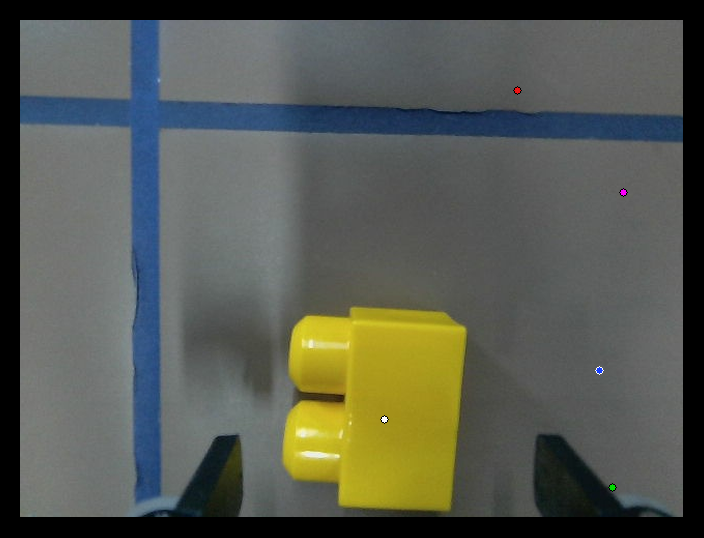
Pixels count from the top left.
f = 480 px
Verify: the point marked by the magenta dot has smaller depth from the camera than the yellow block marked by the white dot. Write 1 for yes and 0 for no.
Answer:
0
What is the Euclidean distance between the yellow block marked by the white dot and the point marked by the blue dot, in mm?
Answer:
94
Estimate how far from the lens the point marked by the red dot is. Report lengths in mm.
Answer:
181
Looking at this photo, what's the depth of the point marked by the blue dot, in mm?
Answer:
192
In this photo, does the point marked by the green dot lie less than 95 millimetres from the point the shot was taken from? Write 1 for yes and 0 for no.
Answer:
0
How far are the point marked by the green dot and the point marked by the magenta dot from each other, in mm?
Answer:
120
